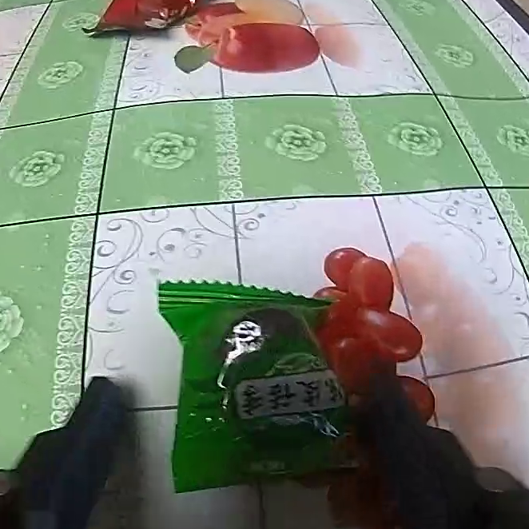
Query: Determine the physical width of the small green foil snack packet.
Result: Somewhere near 3.6 centimeters.
